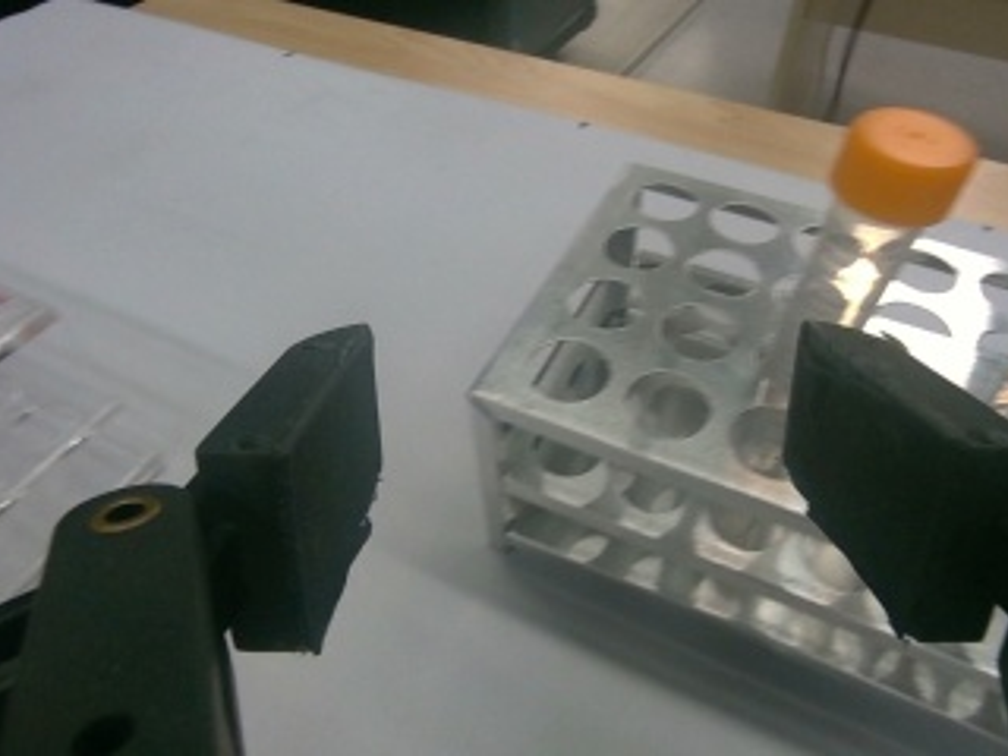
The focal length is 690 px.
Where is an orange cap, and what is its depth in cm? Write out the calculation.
Pixel: (908, 149)
Opposite edges: (845, 137), (955, 192)
Span in the image = √((955 − 845)² + (192 − 137)²) = 123 px
Physical span ≈ 2.0 cm
Depth = focal length × physical span / span in the image = 690 × 2.0 / 123 = 11.2 cm
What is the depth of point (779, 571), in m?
0.153
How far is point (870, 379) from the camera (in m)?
0.083
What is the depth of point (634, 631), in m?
0.189
